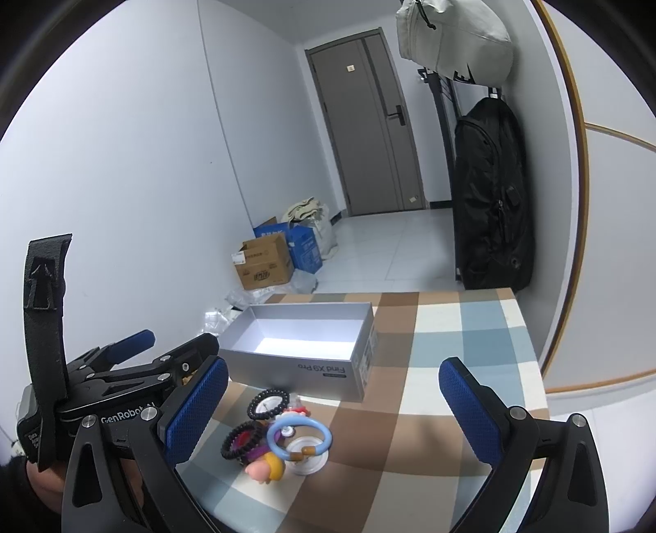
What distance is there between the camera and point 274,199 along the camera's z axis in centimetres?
164.2

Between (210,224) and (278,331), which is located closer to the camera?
(278,331)

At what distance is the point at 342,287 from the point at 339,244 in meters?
0.689

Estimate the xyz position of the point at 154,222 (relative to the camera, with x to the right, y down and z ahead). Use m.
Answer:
(-0.768, -0.266, 0.854)

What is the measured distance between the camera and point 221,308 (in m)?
1.212

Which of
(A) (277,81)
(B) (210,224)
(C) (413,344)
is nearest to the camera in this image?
(C) (413,344)

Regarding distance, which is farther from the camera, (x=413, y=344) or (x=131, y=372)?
(x=413, y=344)

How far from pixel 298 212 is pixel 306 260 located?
0.309 metres

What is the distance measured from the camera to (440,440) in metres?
0.174

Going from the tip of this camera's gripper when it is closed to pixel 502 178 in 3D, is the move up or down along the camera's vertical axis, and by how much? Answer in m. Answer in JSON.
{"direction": "up", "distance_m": 0.230}

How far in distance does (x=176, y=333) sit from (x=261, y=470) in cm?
102.8

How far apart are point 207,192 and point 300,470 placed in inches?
50.91

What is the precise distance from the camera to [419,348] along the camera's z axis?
0.285 m

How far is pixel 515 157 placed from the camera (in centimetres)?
33.7

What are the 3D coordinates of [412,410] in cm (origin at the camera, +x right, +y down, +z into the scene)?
(7.4, 12.0, 21.3)

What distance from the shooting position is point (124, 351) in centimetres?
16.4

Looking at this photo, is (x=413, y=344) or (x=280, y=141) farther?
(x=280, y=141)

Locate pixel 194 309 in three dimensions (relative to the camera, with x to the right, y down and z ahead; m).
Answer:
(-0.661, 0.115, 1.065)

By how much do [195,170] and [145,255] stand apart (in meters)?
0.499

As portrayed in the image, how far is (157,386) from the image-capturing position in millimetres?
101

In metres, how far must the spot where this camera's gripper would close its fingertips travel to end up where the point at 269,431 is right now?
0.134

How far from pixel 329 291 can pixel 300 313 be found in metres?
1.017

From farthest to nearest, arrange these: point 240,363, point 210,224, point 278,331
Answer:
point 210,224
point 278,331
point 240,363

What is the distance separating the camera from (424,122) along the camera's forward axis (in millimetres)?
1899

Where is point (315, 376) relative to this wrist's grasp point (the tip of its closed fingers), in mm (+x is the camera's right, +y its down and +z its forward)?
(-20, 53, 106)

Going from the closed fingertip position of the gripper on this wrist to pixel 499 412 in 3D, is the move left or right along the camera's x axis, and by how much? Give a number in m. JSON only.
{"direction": "right", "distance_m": 0.052}

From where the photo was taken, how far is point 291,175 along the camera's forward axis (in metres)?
1.830
